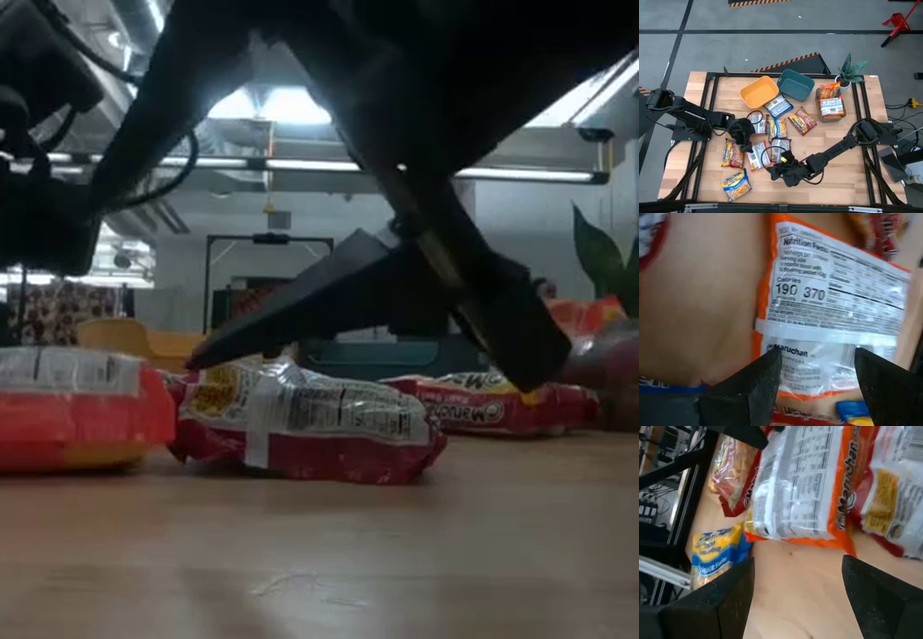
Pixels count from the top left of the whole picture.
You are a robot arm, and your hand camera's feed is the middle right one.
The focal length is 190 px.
left shift needed to align gripper with the white nutrition label at (839, 308)? (Y/N)
N
In the approach direction, what's the distance between the fingertips and the white nutrition label at (839, 308)?
roughly 14 mm
Up or down from the gripper's aim in the wrist cam: how far to the white nutrition label at (839, 308)?
up by 23 mm
